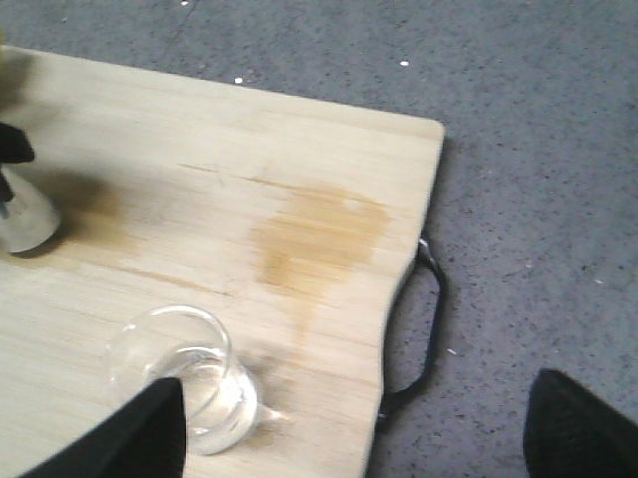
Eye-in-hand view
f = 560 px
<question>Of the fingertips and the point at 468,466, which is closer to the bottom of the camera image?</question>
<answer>The point at 468,466.</answer>
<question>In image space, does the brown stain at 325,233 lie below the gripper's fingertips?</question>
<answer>No.</answer>
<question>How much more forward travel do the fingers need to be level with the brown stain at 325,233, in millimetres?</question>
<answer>Approximately 200 mm.</answer>
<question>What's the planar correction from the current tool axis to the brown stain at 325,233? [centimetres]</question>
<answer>Left by 1.9 cm, down by 2.4 cm.</answer>
